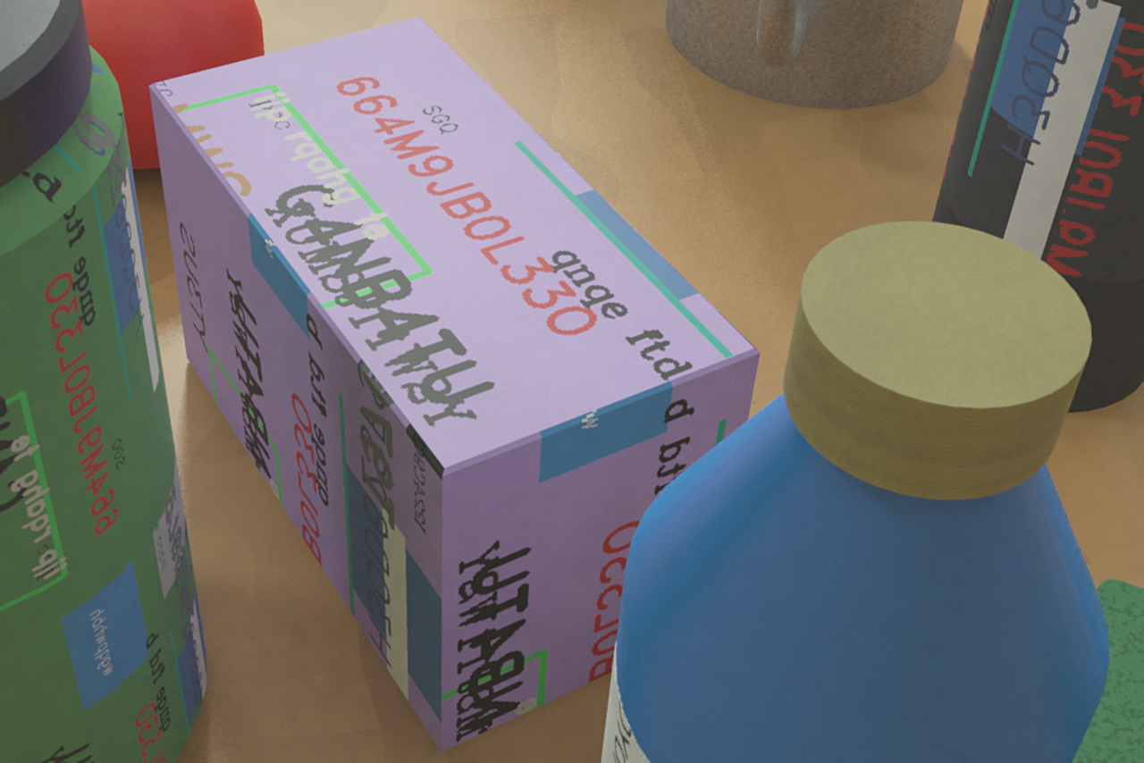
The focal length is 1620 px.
Input: Please determine how far apart the spot at <341, 247> and the box at <437, 356> are.
Output: About 0.034 metres.
Input: Could you figure out which of the spot at <684, 27> and the box at <437, 356> is farther away?
Output: The spot at <684, 27> is farther.
Input: Say whether the spot at <784, 464> sits closer to the lens than the spot at <1102, 727> does. Reply YES or NO.
Output: YES
Input: In terms of distance to the camera, which is greater: the spot at <343, 209> or the spot at <15, 295>?
Output: The spot at <343, 209>, by depth.
Input: Seen from the camera, which is farther off, the spot at <859, 102> or the spot at <341, 247>?
Output: The farther one is the spot at <859, 102>.
Input: how far away is the spot at <784, 464> from the spot at <15, 295>
Output: ~0.100 metres
